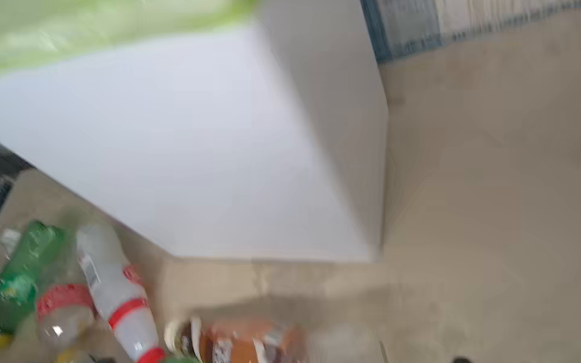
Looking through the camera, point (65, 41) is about 219 mm away.
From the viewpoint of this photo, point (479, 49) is 495 mm away.
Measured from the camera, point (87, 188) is 382 mm away.
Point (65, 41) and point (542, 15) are 516 mm apart.
